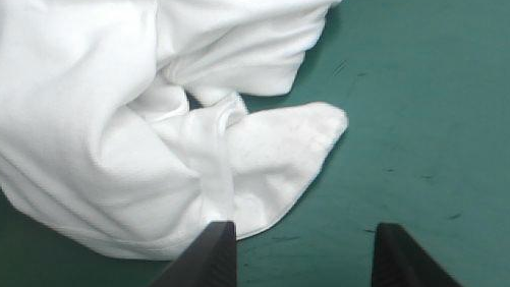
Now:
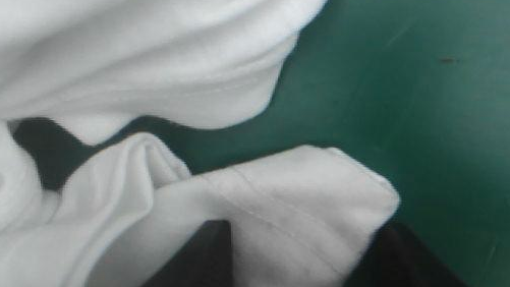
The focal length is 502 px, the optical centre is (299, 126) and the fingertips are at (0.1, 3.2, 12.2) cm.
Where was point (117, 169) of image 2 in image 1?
[226, 106]
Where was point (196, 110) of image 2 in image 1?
[264, 80]
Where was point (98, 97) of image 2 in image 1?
[226, 71]
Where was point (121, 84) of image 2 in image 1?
[238, 63]
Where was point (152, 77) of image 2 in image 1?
[252, 59]
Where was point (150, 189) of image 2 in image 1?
[240, 115]
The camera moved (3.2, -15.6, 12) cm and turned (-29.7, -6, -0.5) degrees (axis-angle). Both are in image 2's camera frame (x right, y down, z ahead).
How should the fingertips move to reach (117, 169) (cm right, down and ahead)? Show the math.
Match in image 1: (226, 106)
Lens distortion: small
Without the rotation = (226, 106) rotated by (29.7, 6, 0.5) degrees = (274, -186)
Disparity in y = -186 − 169 = -355 px
Pixels from centre = -186 − 126 = -312 px
Depth = (focal length × move down − pixels from centre × move ahead) / disparity = (502 × (-15.6) − (-312) × 12) / (-355) = (-7831.2 − (-3744)) / (-355) = -4087.2 / (-355) = 11.5 cm
Right of the camera = (x − centre x) × depth / focal length = (117 − 299) × 11.5 / 502 = -4.2 cm
Down from the camera = (y − centre y) × depth / focal length = (169 − 126) × 11.5 / 502 = 1.0 cm
From the fingertips = (right, down, depth) − fingertips = (-4.2, 1.0, 11.5) − (0.1, 3.2, 12.2) = (-4.3, -2.2, -0.7) cm
Between the fingers? no
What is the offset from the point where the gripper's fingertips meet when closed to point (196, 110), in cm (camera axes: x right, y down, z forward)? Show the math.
Match in image 1: (264, 80)
Lens distortion: small
Without the rotation = (264, 80) rotated by (29.7, 6, 0.5) degrees = (318, -225)
Disparity in y = -225 − 110 = -335 px
Pixels from centre = -225 − 126 = -351 px
Depth = (focal length × move down − pixels from centre × move ahead) / disparity = (502 × (-15.6) − (-351) × 12) / (-335) = (-7831.2 − (-4212)) / (-335) = -3619.2 / (-335) = 10.8 cm
Right of the camera = (x − centre x) × depth / focal length = (196 − 299) × 10.8 / 502 = -2.2 cm
Down from the camera = (y − centre y) × depth / focal length = (110 − 126) × 10.8 / 502 = -0.3 cm
From the fingertips = (right, down, depth) − fingertips = (-2.2, -0.3, 10.8) − (0.1, 3.2, 12.2) = (-2.3, -3.5, -1.4) cm
Between the fingers? no
